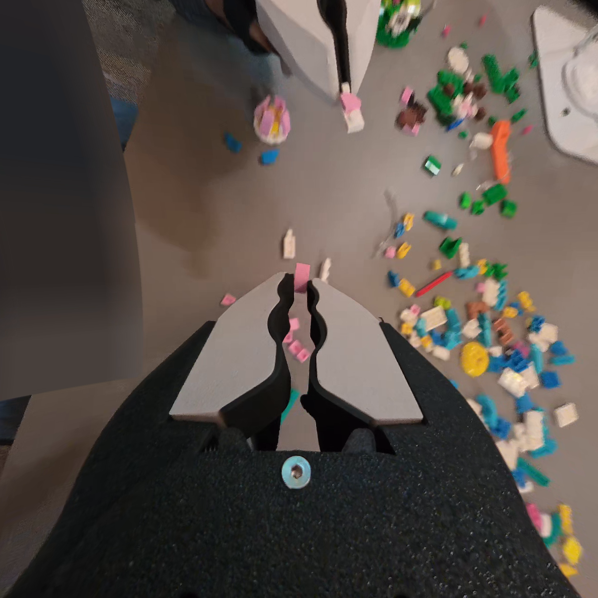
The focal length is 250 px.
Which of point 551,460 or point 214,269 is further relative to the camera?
point 551,460

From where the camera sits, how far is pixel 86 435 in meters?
0.150

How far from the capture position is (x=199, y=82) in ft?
0.664

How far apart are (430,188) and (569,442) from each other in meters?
0.301

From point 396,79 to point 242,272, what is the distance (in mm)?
267

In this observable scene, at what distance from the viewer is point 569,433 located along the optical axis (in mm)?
263

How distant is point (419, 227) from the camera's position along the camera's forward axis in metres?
0.246

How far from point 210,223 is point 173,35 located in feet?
0.520

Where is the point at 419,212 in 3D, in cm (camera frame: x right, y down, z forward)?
(11.9, -8.5, 24.9)

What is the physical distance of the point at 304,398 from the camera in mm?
190

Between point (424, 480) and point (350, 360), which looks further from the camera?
point (350, 360)

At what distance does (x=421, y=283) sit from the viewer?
0.780 feet

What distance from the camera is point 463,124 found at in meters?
0.285

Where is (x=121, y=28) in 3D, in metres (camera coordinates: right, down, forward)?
(-0.646, -0.982, 0.912)

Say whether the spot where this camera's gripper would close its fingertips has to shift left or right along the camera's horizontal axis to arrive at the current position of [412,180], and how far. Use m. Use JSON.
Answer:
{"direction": "right", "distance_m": 0.114}

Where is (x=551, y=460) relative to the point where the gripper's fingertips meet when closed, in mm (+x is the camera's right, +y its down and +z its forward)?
(252, 172, 108)

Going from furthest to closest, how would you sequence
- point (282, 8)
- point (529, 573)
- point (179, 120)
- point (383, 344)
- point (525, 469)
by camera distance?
1. point (525, 469)
2. point (179, 120)
3. point (282, 8)
4. point (383, 344)
5. point (529, 573)

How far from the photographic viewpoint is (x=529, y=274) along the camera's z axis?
281 millimetres

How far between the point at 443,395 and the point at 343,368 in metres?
0.028

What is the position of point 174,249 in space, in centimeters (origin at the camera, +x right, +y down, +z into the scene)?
(-8.9, -3.5, 18.0)

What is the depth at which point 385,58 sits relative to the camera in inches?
10.43

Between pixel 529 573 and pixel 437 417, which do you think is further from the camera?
pixel 437 417

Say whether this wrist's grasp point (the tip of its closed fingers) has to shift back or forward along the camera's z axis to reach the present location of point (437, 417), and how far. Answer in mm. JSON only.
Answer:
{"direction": "back", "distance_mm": 80}

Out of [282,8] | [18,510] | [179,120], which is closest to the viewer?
[282,8]

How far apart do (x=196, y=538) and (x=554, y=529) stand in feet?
1.204

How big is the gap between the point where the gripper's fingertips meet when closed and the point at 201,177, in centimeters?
12.2

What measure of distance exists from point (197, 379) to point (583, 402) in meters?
0.408
